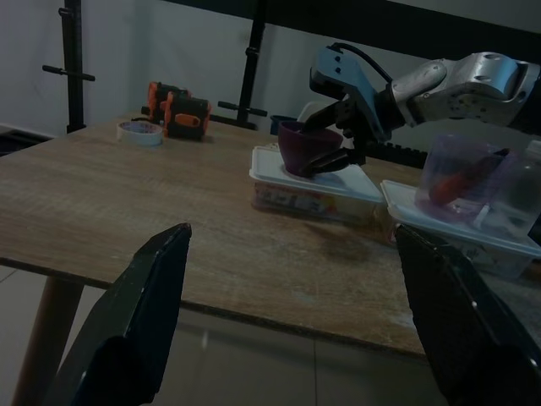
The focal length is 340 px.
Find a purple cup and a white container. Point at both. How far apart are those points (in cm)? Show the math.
Purple cup: pixel (299, 147), depth ≈ 45.4 cm
White container: pixel (342, 194), depth ≈ 46.9 cm
Gap across the image ≈ 8.7 cm
Depth gap = 46.9 - 45.4 = 1.5 cm
Distance = sqrt(gap across the image^2 + depth gap^2) = sqrt(8.7^2 + 1.5^2) = 8.8 cm
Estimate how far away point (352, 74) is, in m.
0.351
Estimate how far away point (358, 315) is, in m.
0.324
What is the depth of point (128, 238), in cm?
35.0
